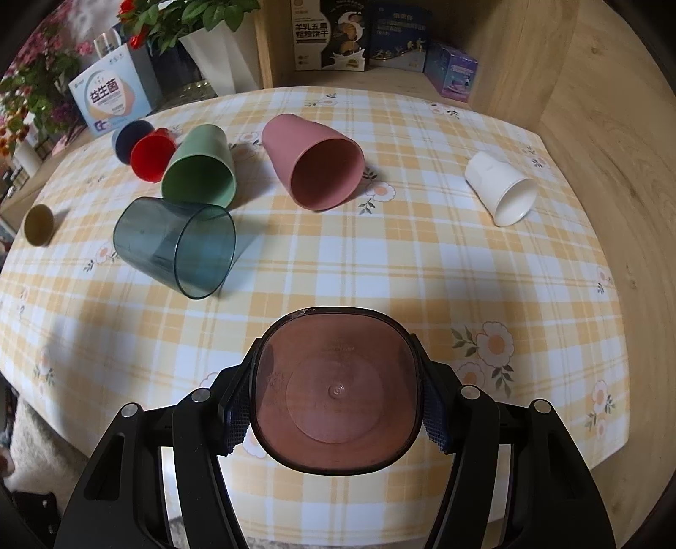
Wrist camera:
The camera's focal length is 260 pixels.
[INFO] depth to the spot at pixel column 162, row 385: 158 millimetres.
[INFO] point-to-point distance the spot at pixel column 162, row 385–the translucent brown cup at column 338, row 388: 160 millimetres.
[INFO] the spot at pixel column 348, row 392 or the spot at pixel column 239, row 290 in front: The spot at pixel column 348, row 392.
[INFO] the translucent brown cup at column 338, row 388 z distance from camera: 84 millimetres.
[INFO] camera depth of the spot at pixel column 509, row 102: 326 millimetres.
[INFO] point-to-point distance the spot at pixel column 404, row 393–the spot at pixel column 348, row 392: 20 millimetres.
